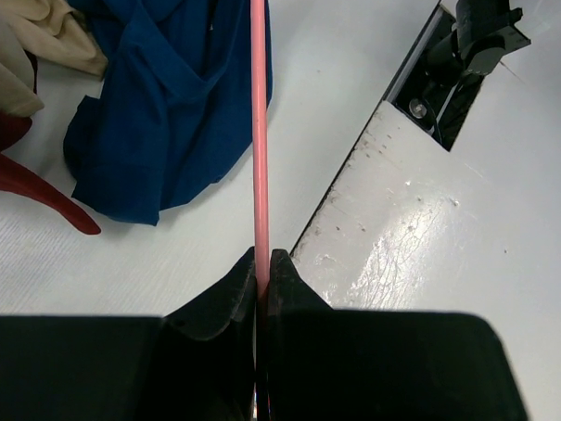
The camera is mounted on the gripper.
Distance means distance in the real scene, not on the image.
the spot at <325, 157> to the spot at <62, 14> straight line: 32.3 cm.
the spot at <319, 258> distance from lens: 44.5 cm.
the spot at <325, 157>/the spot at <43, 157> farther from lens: The spot at <325, 157>.
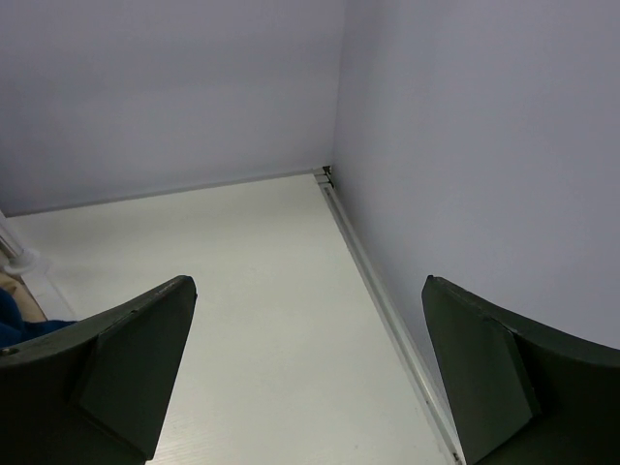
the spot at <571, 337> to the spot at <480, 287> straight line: 38.1 cm.
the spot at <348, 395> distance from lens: 51.8 cm.
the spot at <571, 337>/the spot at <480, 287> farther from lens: The spot at <480, 287>.
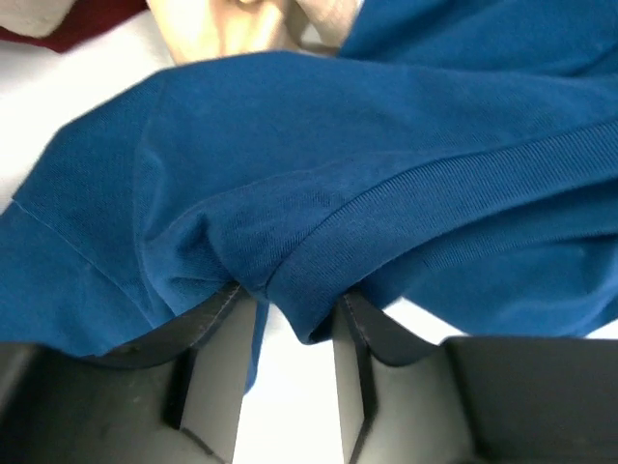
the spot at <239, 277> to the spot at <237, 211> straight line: 2.1 cm.
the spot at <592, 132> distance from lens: 11.1 cm.
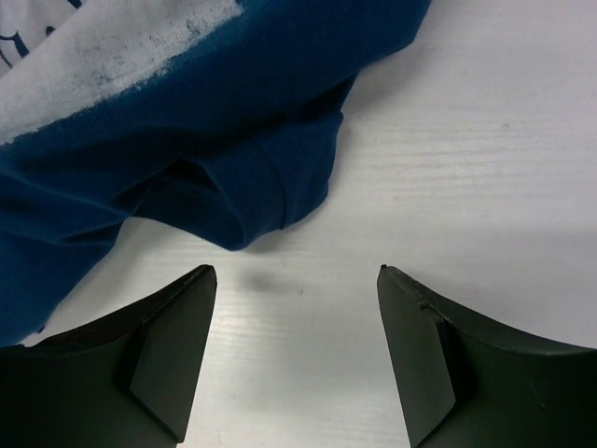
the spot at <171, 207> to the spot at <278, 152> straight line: 6.1 cm.
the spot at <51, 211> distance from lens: 13.3 cm.
